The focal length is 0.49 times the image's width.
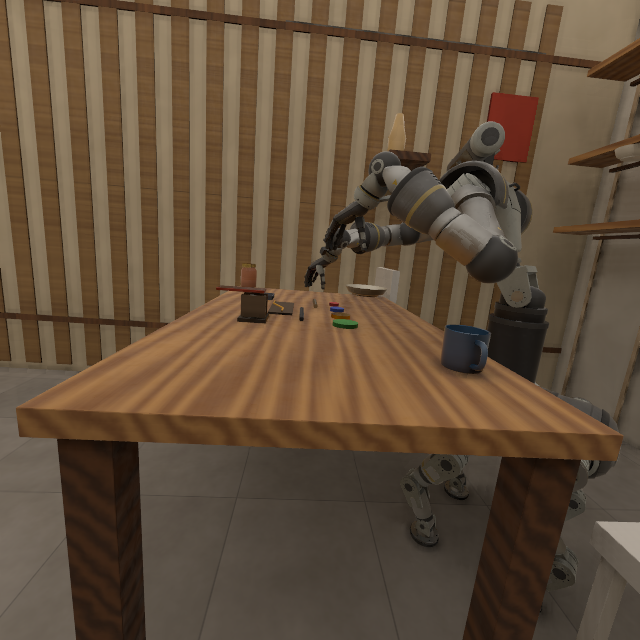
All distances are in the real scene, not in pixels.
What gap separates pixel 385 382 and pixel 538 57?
2563mm

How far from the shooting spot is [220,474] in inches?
54.28

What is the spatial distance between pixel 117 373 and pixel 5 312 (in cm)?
243.4

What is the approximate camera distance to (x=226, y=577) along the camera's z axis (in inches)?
37.60

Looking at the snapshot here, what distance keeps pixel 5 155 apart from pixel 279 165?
1645mm

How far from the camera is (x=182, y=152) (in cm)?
202.1

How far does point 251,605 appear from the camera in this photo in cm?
88.6

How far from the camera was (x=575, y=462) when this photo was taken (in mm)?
477

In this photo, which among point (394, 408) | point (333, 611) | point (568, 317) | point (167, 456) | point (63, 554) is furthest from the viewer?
point (568, 317)

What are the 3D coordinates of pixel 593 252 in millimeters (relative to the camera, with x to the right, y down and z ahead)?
(1852, -457, 2215)

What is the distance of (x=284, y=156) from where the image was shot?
2.055 m

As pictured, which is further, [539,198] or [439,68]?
[539,198]

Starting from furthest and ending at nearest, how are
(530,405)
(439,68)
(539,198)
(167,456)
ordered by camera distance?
(539,198) > (439,68) > (167,456) > (530,405)

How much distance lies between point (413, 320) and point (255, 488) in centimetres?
91.1

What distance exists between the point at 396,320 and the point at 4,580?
135.4 cm

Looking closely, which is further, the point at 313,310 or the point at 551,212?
the point at 551,212

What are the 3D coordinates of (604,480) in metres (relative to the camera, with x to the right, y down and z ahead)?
(1.344, 0.758, 1.546)

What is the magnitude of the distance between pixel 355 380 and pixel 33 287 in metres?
2.523

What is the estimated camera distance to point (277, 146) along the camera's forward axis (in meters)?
2.041

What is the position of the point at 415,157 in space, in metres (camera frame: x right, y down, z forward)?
(0.494, -0.841, 1.692)

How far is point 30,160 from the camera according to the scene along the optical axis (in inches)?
78.58

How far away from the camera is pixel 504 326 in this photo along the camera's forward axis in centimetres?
98.8
